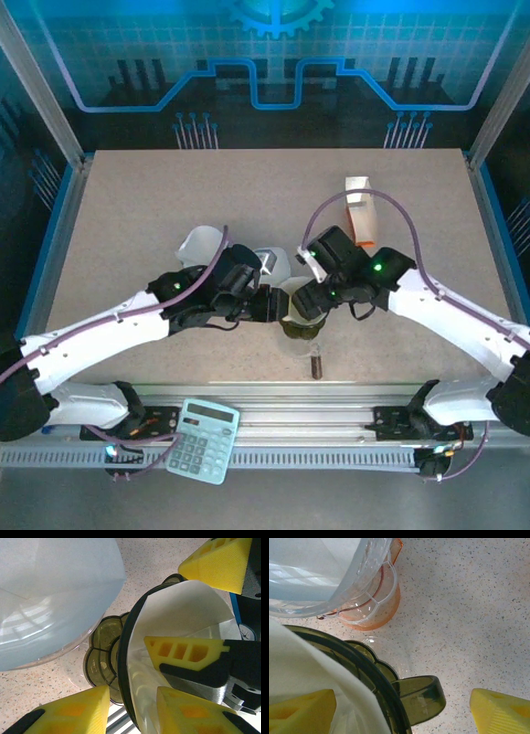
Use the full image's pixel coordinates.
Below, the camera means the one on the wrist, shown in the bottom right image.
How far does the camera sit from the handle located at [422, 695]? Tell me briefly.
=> The handle located at [422, 695] sits 0.070 metres from the camera.
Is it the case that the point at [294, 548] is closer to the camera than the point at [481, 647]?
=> Yes.
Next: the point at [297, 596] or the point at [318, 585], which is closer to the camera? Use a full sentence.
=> In this photo, of the point at [297, 596] and the point at [318, 585], the one closer to the camera is the point at [297, 596].
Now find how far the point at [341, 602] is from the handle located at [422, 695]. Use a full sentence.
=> The distance of the handle located at [422, 695] from the point at [341, 602] is about 0.056 metres.
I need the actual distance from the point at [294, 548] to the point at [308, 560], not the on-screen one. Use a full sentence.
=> The distance separating the point at [294, 548] and the point at [308, 560] is roughly 0.011 metres.
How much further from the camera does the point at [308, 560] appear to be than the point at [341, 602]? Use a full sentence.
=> The front-to-back separation from the point at [341, 602] back to the point at [308, 560] is 0.052 metres.
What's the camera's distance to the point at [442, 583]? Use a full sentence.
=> Relative to the camera, the point at [442, 583] sits at a depth of 0.246 metres.
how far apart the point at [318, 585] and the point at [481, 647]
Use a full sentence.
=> The estimated distance from the point at [481, 647] to the point at [318, 585] is 0.230 metres.
